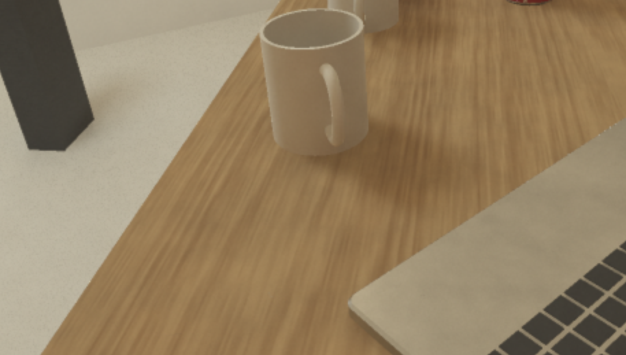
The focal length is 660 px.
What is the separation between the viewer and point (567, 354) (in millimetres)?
340

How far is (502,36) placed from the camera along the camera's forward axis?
2.277 feet

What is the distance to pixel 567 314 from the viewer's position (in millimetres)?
361

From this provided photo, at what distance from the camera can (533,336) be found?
1.156ft

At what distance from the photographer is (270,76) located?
514mm

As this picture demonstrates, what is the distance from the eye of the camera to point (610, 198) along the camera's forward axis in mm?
439

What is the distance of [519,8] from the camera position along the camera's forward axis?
2.470 feet

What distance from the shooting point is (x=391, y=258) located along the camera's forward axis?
1.409 ft

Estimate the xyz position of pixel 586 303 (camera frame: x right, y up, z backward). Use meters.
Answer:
(0.153, -0.070, -0.366)

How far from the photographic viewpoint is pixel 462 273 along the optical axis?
0.40 metres
